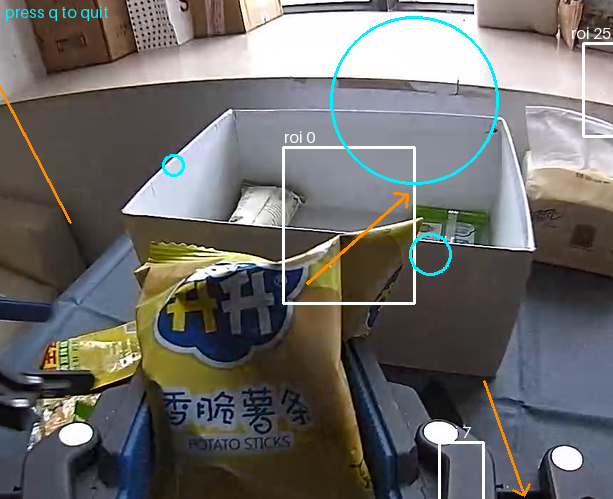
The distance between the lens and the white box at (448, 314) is 0.277 m.
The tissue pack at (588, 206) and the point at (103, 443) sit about 0.400 m from each other.
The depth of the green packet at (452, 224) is 0.428 m.
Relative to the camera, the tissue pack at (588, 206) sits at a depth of 0.335 m.
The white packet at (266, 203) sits 0.432 m from the camera.
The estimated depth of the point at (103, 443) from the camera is 0.074 m.
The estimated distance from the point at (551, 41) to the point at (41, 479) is 0.832 m.
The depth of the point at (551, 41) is 0.616 m.
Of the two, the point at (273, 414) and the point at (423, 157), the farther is the point at (423, 157).
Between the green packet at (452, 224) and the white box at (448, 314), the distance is 0.174 m.
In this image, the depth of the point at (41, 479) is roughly 0.059 m.
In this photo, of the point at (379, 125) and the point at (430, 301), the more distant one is the point at (379, 125).
